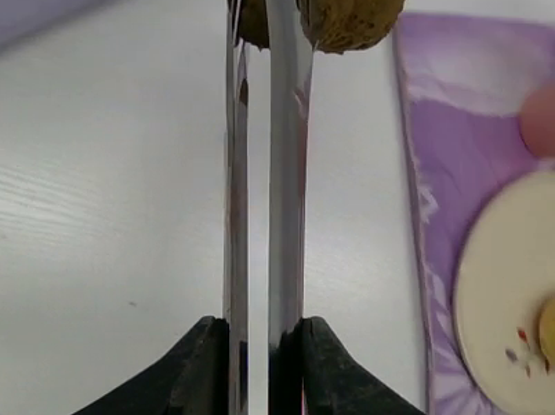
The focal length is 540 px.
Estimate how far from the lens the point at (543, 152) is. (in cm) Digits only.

44.7

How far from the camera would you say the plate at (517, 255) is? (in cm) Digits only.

43.2

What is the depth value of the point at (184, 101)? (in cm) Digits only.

35.0

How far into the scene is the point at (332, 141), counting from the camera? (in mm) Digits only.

386

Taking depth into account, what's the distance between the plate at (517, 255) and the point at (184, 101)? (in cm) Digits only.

28.6

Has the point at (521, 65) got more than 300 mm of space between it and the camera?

yes

